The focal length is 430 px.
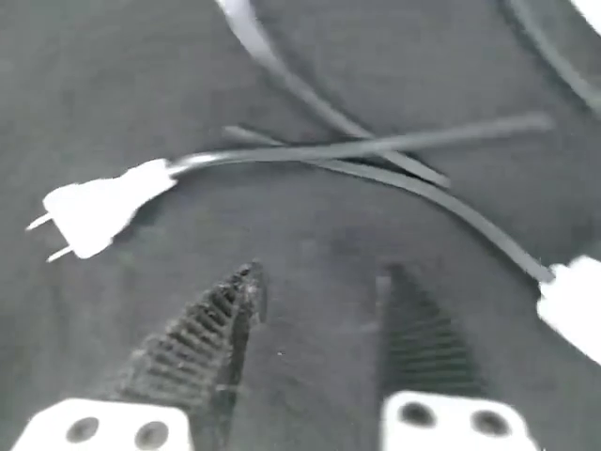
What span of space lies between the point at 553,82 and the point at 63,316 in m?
0.19

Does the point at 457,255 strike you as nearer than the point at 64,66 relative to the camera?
No

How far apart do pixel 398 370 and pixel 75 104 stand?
4.96 inches

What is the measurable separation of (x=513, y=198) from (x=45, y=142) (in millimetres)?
163

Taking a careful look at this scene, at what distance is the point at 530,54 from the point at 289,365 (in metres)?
0.14

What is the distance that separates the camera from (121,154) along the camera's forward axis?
14.4 cm

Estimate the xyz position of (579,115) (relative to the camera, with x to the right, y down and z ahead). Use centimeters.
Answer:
(9.8, -3.6, 14.8)

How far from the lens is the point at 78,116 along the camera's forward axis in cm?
14.0

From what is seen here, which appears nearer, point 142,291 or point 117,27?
point 117,27

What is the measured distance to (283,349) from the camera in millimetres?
166

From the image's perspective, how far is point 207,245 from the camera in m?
0.15

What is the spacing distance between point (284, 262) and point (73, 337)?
0.08 metres

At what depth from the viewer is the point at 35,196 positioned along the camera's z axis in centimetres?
14.7

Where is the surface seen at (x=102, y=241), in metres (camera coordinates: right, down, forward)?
(-0.068, 0.008, 0.151)

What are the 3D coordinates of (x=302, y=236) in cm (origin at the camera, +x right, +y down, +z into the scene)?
(0.3, 0.6, 15.4)

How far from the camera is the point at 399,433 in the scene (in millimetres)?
72

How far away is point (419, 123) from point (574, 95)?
0.05 meters

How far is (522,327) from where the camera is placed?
0.17 meters

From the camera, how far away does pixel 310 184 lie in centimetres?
14.9

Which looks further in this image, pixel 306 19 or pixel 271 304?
pixel 271 304

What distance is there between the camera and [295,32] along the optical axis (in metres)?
0.14
